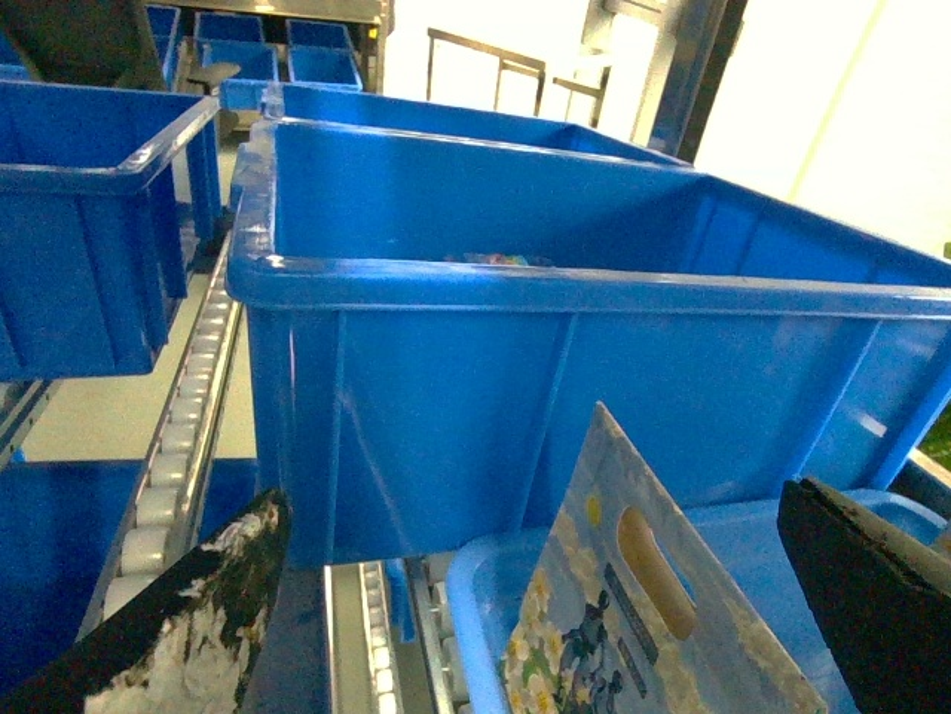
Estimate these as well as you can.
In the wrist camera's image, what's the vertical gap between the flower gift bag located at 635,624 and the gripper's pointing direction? Down by 94 mm.
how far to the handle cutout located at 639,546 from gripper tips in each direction Right by 38 mm, down by 73 mm, forward by 59 mm.
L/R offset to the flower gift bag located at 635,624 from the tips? Right by 37 mm.
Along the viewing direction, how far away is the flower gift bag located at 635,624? 189 mm.
